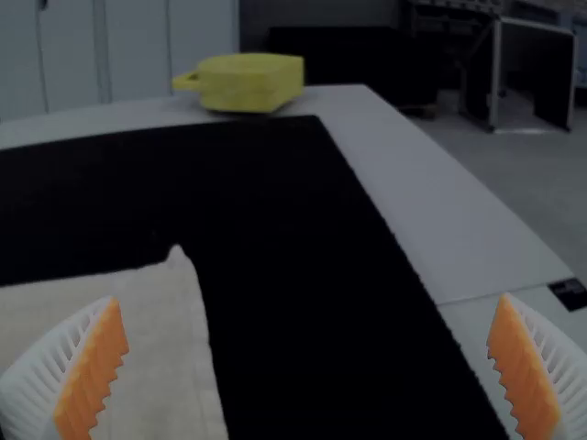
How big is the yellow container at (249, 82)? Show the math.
Real size ≈ 26.7 cm
Opposite edges: (172, 83), (304, 83)
Size in the image = 304 − 172 = 132 px
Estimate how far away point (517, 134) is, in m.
3.277
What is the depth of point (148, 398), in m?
0.322
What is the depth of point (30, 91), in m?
3.091
